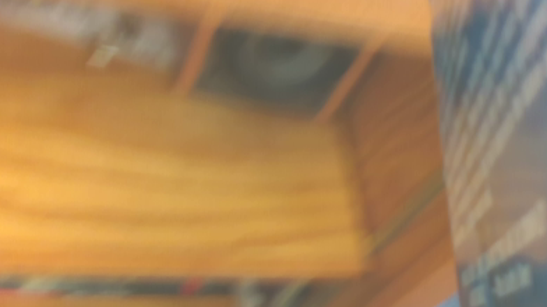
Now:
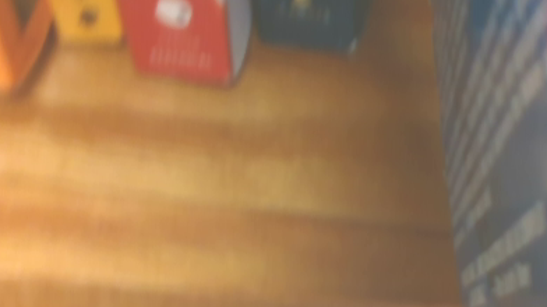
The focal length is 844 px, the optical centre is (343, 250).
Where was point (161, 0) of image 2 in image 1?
out of view
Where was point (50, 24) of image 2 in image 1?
out of view
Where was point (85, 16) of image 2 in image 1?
out of view
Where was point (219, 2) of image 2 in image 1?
out of view
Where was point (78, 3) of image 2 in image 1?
out of view
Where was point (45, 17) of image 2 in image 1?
out of view
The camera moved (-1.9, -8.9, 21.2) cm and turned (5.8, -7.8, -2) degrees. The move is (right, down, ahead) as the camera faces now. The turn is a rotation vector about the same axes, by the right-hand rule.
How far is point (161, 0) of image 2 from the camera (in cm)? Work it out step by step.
Match in image 1: out of view, so can't triangulate
Depth ≈ 16.7 cm
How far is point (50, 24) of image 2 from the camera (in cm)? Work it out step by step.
Match in image 1: out of view, so can't triangulate
Depth ≈ 17.6 cm
